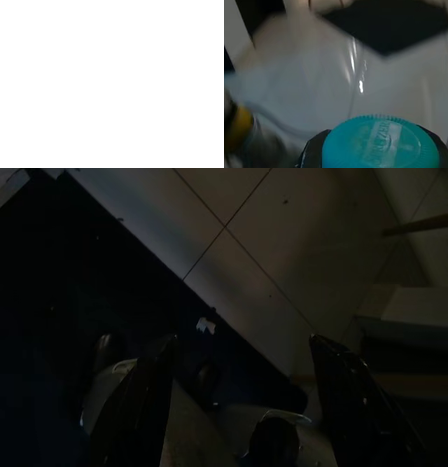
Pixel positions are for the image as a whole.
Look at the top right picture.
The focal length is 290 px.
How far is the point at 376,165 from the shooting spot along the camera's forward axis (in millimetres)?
63

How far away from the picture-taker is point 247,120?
11.81 inches

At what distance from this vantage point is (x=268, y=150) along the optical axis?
31.5 cm

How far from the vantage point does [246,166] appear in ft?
1.03

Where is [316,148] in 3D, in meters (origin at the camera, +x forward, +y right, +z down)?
(0.079, -0.005, 0.018)

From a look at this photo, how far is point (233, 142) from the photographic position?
0.29 metres

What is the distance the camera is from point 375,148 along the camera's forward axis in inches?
2.67

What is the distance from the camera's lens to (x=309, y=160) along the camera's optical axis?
0.08 meters

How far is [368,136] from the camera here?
0.236 ft

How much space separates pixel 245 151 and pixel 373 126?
25.2cm

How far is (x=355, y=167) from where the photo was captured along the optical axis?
0.207ft

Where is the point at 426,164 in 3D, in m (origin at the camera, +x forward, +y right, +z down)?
(0.064, 0.020, 0.018)

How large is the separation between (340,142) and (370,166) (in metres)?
0.01

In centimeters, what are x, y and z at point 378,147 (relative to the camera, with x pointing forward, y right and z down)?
(6.8, 1.0, 1.5)
